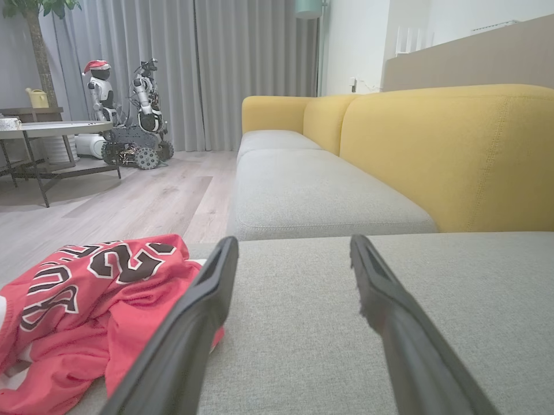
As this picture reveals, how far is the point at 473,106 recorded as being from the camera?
0.697m

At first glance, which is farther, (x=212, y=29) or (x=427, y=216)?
(x=212, y=29)

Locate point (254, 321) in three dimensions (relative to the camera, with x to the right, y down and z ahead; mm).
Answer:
(-26, 130, 317)

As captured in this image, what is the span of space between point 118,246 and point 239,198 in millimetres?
578

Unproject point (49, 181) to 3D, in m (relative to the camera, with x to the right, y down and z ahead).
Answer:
(-1.773, -0.204, 2.252)

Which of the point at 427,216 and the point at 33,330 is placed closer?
the point at 33,330

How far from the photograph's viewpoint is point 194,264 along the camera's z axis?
1.165 feet

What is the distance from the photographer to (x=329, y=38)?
116.53 inches

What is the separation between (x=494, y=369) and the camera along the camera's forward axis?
0.820ft

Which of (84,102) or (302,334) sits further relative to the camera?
(84,102)

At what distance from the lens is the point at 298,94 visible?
361.6 centimetres

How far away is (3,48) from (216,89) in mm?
1938

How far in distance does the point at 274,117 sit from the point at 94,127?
154.3 cm

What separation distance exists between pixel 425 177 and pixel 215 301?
91.3cm

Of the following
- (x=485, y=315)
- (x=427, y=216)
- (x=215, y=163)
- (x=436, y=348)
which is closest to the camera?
(x=436, y=348)

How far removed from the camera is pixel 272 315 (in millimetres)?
324

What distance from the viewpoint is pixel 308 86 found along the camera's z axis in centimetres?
359.9

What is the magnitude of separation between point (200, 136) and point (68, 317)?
364.2cm

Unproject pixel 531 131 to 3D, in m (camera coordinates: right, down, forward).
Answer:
(0.587, -0.178, 0.611)

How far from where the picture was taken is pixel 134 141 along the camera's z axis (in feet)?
9.234

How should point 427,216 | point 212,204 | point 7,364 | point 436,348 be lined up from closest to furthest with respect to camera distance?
point 436,348, point 7,364, point 427,216, point 212,204

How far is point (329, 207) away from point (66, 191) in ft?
6.808

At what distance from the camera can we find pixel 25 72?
2705mm
